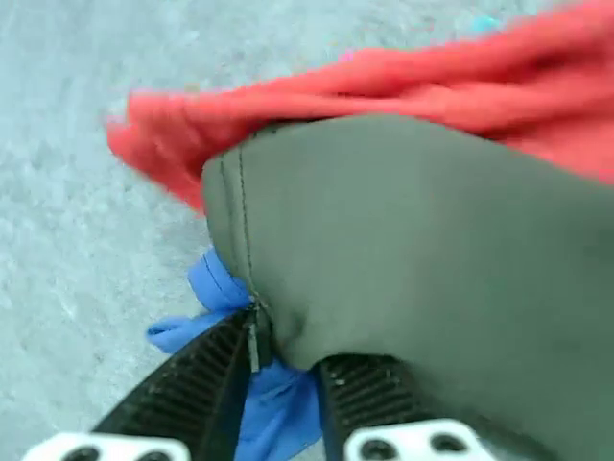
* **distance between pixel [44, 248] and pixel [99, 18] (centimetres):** 12.5
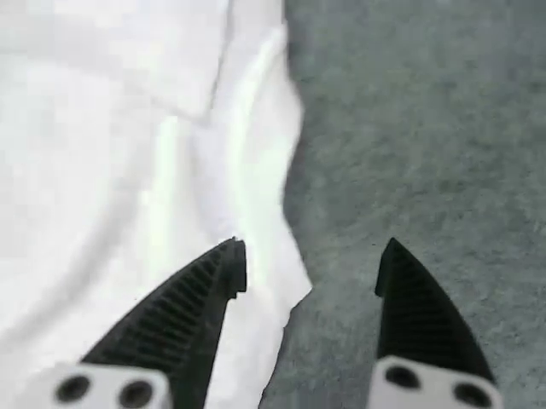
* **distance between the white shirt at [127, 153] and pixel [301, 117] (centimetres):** 8.2
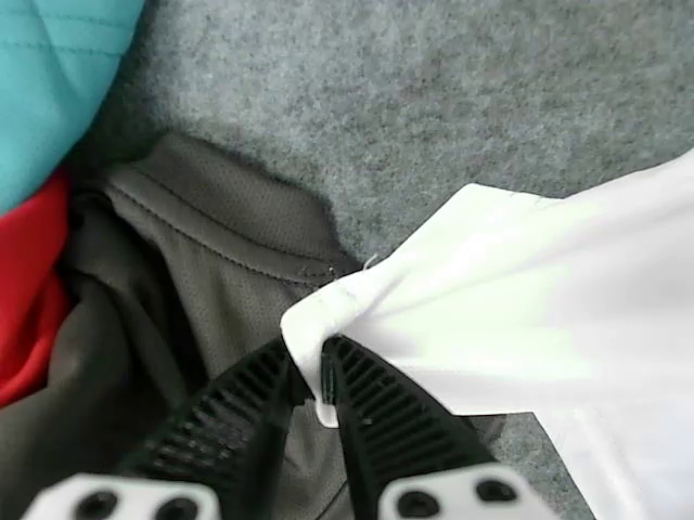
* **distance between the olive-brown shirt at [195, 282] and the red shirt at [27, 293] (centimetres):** 3.7
